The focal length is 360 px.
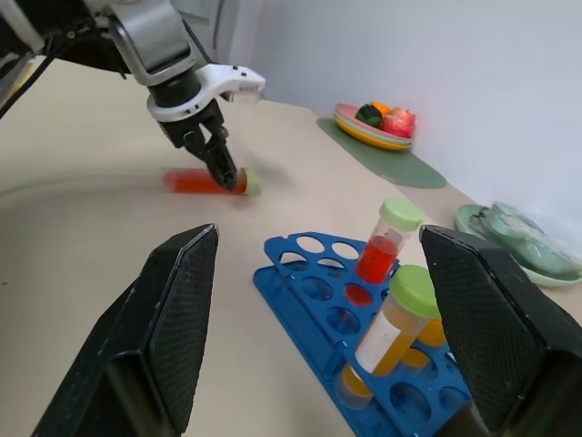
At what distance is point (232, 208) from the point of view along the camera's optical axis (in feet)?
1.42

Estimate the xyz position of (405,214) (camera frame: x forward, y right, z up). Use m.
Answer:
(0.283, 0.094, 0.003)

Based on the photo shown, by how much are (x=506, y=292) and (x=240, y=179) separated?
0.40m

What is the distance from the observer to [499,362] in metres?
0.07

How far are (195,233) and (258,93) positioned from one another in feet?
1.13

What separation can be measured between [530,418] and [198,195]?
40.3 centimetres

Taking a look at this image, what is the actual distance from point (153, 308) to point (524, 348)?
0.210 ft

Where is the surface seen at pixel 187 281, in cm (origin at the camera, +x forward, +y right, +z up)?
(7.5, -2.1, -1.3)

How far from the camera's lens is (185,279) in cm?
7.3

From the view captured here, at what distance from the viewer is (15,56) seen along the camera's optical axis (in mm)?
270

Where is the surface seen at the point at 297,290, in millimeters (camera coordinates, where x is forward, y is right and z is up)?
(287, 9, -58)

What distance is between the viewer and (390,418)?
8.57 inches

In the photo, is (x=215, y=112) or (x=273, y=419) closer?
(x=273, y=419)

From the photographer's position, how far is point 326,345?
0.27m

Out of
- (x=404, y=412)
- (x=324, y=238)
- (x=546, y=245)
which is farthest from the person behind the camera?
(x=546, y=245)

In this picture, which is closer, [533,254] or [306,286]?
[306,286]

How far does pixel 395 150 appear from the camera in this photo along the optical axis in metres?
0.83

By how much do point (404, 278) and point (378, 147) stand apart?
2.079ft

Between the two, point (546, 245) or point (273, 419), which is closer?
point (273, 419)

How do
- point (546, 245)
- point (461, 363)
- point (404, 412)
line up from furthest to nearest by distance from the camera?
point (546, 245)
point (404, 412)
point (461, 363)

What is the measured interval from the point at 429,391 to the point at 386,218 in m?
0.13

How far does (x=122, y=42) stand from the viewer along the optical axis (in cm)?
28.7

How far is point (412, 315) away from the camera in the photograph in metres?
0.20
